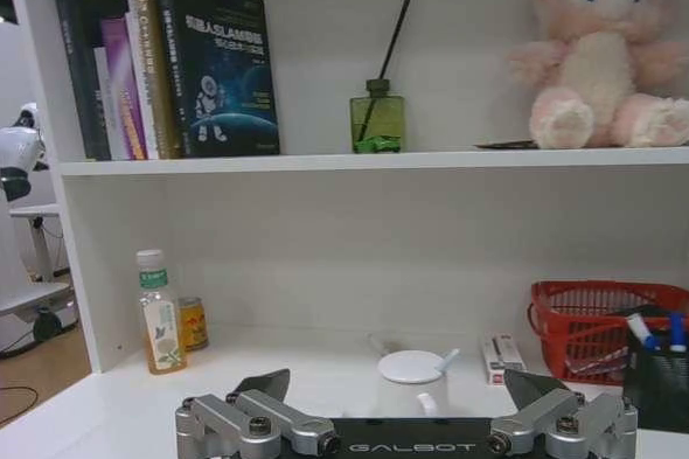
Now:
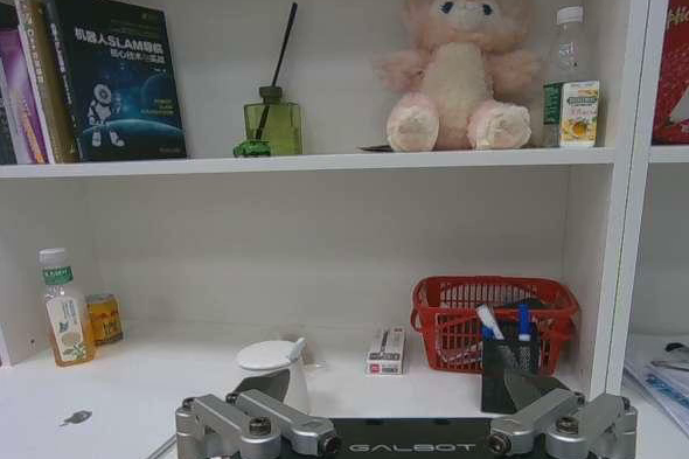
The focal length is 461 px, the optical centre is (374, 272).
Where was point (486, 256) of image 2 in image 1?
[600, 260]
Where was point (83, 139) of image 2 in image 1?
[190, 133]
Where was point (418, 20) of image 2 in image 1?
[555, 8]
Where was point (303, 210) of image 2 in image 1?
[403, 211]
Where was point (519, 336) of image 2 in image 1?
[671, 347]
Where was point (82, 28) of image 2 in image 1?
[192, 16]
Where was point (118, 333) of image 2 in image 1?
[205, 339]
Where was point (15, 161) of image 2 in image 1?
[110, 157]
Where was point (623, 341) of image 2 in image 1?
out of view
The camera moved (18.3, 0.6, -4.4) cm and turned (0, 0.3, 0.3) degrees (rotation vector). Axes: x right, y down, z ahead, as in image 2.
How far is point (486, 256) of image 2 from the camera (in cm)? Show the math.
In image 1: (600, 260)
Lens distortion: small
Without the rotation = (600, 260) rotated by (0, -0.3, -0.3) degrees = (597, 259)
Disparity in x = 597 − 486 = 111 px
Pixels from centre = 597 − 374 = 223 px
Depth = (focal length × move right − pixels from centre × move ahead) ÷ disparity = (461 × 18.3 − 223 × (-4.4)) ÷ 111 = (8436.3 − (-981.2)) ÷ 111 = 9417.5 ÷ 111 = 84.8 cm
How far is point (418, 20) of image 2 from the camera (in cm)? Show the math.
In image 1: (555, 8)
Lens distortion: small
Without the rotation = (555, 8) rotated by (0, -0.3, -0.3) degrees = (551, 8)
Disparity in x = 551 − 418 = 133 px
Pixels from centre = 551 − 374 = 177 px
Depth = (focal length × move right − pixels from centre × move ahead) ÷ disparity = (461 × 18.3 − 177 × (-4.4)) ÷ 133 = (8436.3 − (-778.8)) ÷ 133 = 9215.1 ÷ 133 = 69.3 cm
